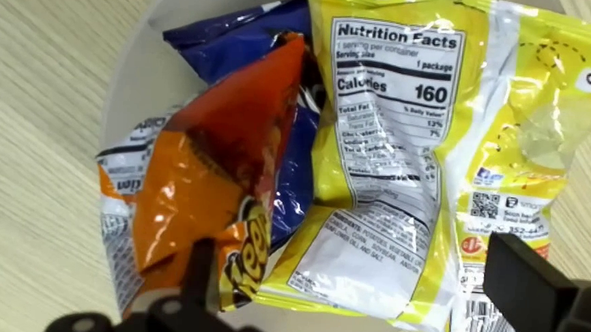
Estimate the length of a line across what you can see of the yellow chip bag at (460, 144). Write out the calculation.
True span ≈ 13.7 cm
Opposite edges: (414, 328), (497, 0)
Apparent span = √((497 − 414)² + (328 − 0)²) = 338 px
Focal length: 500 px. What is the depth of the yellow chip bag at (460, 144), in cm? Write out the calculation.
Depth = focal length × true span / apparent span = 500 × 13.7 / 338 = 20.3 cm
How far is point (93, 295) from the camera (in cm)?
33.3
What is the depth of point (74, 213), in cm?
30.2
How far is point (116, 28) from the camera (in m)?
0.251
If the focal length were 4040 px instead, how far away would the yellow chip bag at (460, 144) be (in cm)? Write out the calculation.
Depth = focal length × true span / apparent span = 4040 × 13.7 / 338 = 163.8 cm
